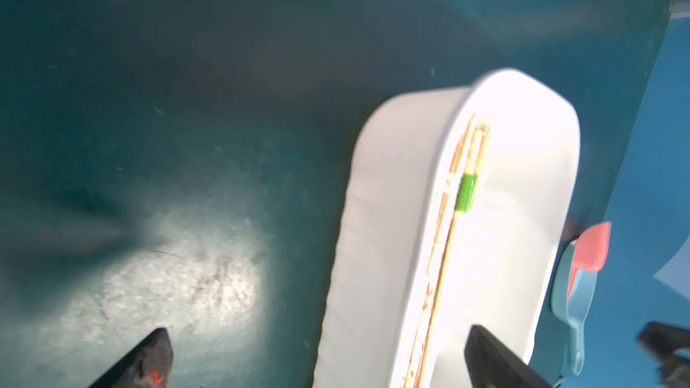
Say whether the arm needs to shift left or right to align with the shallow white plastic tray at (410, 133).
right
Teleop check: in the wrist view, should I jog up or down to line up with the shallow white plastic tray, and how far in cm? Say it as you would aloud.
up four centimetres
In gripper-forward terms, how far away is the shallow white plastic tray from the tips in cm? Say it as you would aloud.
five centimetres
